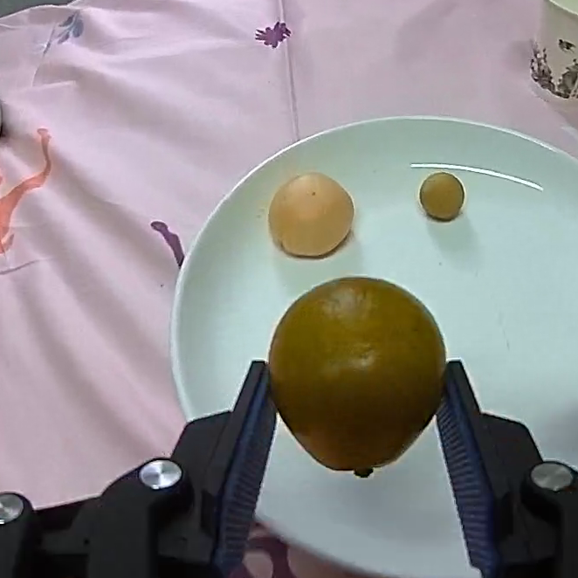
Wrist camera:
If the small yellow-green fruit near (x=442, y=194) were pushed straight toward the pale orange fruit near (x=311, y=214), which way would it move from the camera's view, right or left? left
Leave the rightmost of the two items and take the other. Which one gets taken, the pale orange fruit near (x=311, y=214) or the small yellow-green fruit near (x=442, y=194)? the pale orange fruit
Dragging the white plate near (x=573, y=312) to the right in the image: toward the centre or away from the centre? away from the centre
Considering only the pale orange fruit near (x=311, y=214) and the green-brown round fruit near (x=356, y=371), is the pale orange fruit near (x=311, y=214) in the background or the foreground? the background
